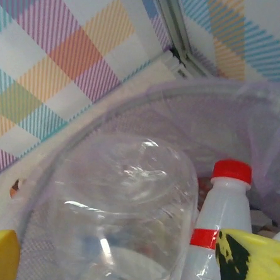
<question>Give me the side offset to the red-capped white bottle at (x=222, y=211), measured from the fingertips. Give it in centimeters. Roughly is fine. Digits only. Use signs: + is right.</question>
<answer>+8</answer>
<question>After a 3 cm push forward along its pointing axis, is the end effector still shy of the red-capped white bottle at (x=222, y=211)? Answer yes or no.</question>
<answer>Yes</answer>
